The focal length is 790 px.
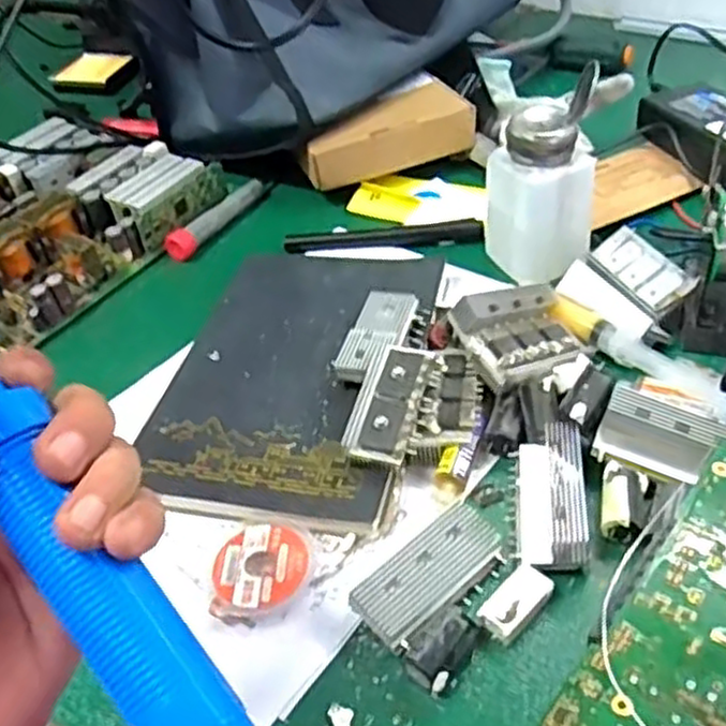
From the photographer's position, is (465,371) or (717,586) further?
(465,371)

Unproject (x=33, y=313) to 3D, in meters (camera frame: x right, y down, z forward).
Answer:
(-0.216, -0.032, 0.521)

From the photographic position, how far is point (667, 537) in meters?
0.327

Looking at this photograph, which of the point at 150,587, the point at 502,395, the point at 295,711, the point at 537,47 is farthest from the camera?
the point at 537,47

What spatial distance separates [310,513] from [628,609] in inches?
6.00

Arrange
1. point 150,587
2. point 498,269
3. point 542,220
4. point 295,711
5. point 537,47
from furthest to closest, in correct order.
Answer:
point 537,47 > point 498,269 > point 542,220 > point 295,711 > point 150,587

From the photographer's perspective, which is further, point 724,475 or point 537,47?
point 537,47

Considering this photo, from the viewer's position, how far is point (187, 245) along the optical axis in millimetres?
574

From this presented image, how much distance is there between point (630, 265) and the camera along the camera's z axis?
48.2 cm

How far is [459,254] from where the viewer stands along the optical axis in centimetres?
54.6

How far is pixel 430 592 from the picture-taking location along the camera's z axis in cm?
34.3

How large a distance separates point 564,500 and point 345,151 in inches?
13.44

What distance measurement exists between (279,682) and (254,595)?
0.130 feet

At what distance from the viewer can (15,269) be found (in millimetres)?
557

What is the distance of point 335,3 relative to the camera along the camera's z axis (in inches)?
25.23

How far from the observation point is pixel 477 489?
0.395 metres

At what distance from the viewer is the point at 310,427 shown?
0.422 m

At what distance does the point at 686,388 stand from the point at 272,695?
0.253 m

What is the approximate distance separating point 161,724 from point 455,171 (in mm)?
488

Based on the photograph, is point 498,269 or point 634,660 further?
point 498,269

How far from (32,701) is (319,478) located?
180 millimetres

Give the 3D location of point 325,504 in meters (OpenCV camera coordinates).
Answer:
(-0.018, 0.069, 0.386)

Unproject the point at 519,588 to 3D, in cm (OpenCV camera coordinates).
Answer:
(6.8, 9.7, 34.2)
